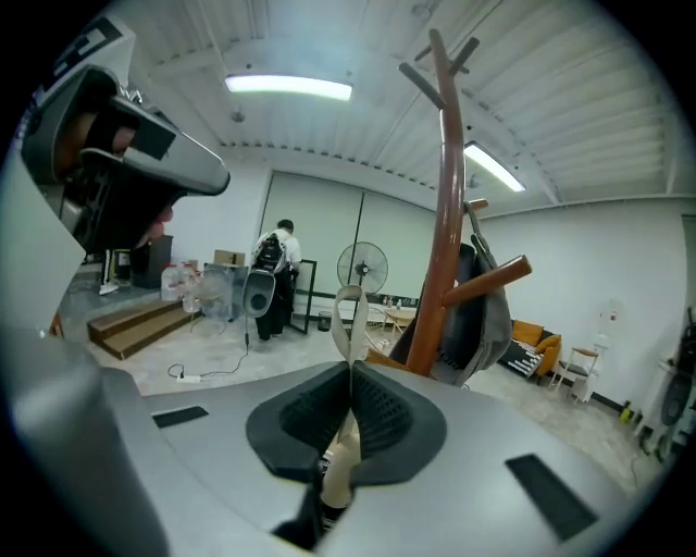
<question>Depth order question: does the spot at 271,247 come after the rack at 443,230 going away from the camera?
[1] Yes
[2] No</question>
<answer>1</answer>
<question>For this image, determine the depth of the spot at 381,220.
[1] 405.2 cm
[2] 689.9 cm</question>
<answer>1</answer>
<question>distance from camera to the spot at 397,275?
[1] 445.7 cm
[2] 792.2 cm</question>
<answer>1</answer>
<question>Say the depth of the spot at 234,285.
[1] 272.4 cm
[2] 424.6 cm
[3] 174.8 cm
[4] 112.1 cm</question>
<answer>1</answer>
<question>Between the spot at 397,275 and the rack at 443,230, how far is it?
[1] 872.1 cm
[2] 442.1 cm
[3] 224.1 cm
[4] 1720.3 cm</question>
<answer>2</answer>
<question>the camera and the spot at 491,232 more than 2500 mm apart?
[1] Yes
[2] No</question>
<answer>1</answer>
